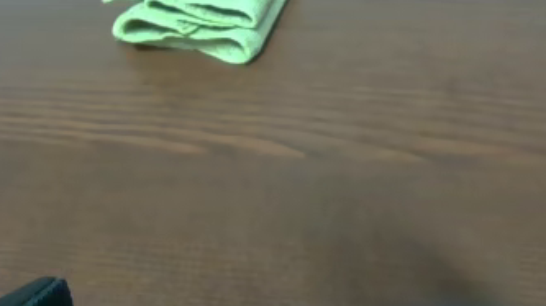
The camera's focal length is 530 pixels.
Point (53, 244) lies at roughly 29.6 cm from the camera.
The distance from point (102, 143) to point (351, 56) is 18.8 cm.
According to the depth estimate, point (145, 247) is 28.9 cm from the camera.
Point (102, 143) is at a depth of 35.1 cm.
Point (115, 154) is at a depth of 34.3 cm.
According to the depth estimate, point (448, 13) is 43.4 cm from the camera.
